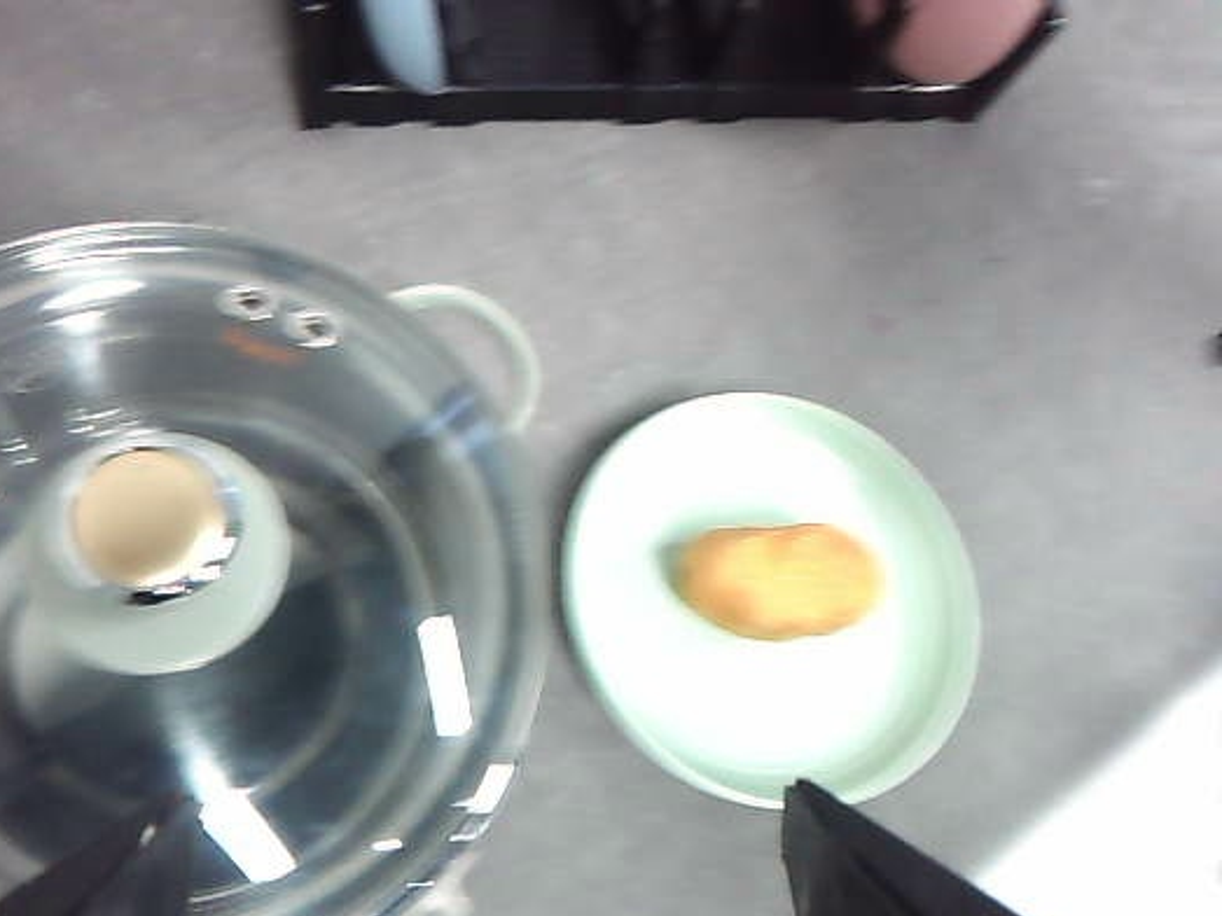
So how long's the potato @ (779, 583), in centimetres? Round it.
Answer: My estimate is 9 cm.
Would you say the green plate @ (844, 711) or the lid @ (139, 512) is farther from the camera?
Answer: The green plate is more distant.
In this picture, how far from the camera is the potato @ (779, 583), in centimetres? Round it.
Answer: Roughly 47 cm.
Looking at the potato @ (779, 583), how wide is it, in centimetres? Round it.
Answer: 5 cm, roughly.
